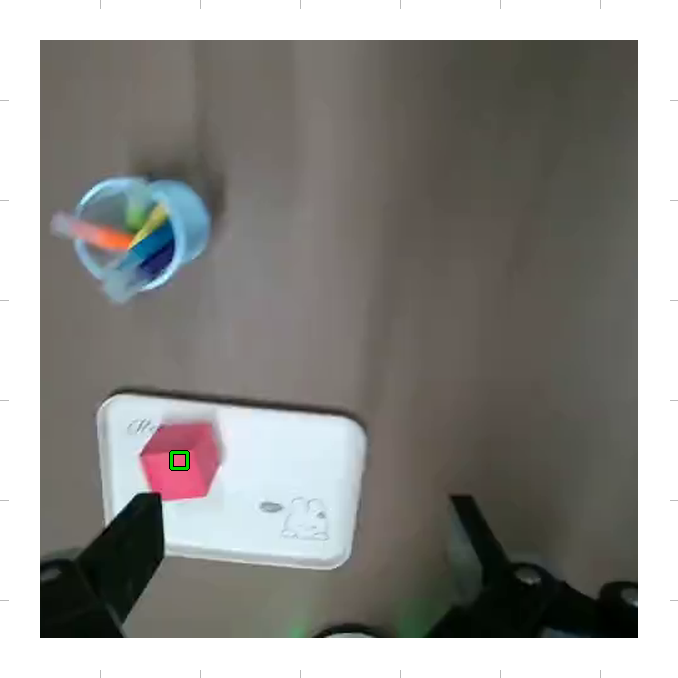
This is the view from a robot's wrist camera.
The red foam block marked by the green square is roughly 90mm across.
